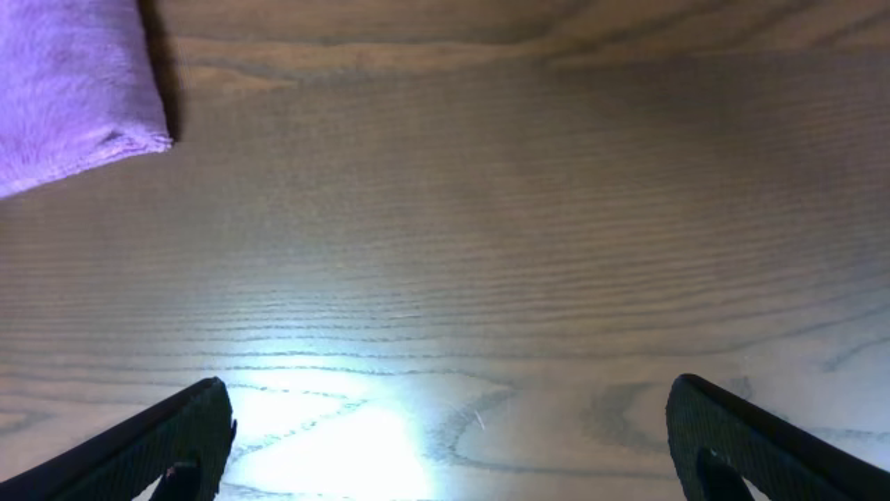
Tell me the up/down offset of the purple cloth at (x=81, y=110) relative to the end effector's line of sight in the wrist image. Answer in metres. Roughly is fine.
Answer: 0.04 meters up
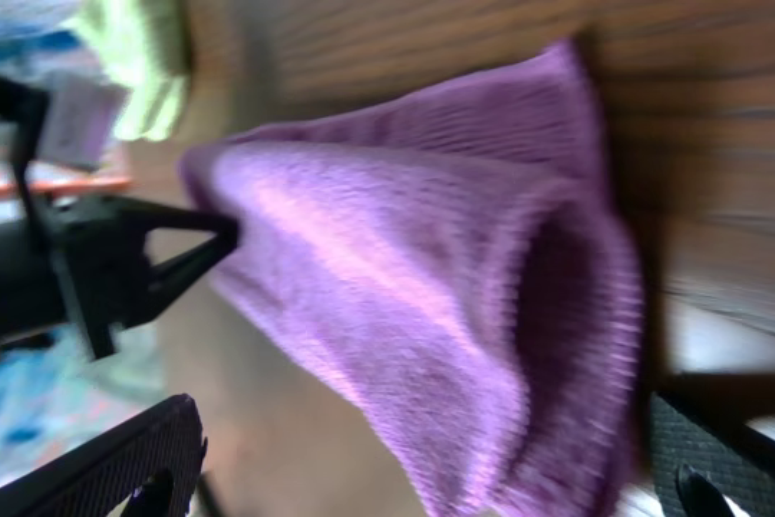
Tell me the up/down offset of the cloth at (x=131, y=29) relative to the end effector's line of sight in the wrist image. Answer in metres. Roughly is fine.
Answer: 0.08 meters up
